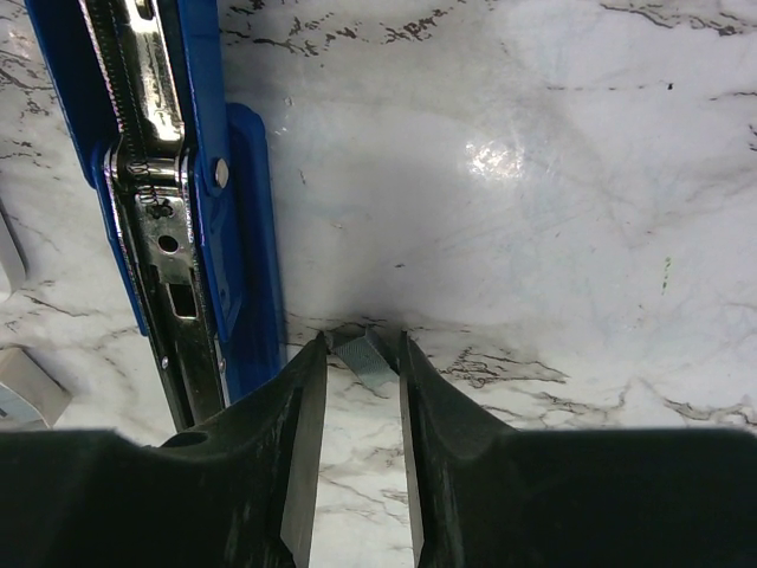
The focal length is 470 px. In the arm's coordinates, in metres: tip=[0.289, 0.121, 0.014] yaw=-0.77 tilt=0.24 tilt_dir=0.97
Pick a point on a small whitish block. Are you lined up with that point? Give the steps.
Small whitish block: pixel (32, 401)
Spot straight below the gripper: (362, 347)
Offset right in the picture ≈ -0.111 m
Offset up in the picture ≈ -0.017 m
Picture right, in the arm's axes = (cos(yaw), sin(yaw)) = (cos(-0.77), sin(-0.77)) = (0.718, -0.696)
Picture up, in the arm's axes = (-sin(yaw), cos(yaw)) = (0.696, 0.718)
Move = offset right · picture right + offset up · picture up = -0.111 · (0.718, -0.696) + (-0.017) · (0.696, 0.718) = (-0.092, 0.065) m
New position = tip + move = (0.289, 0.121) + (-0.092, 0.065) = (0.197, 0.186) m
Distance to move = √((-0.092)² + 0.065²) = 0.113 m
Lined up (within 0.02 m)? 0.113 ≥ 0.02, so no
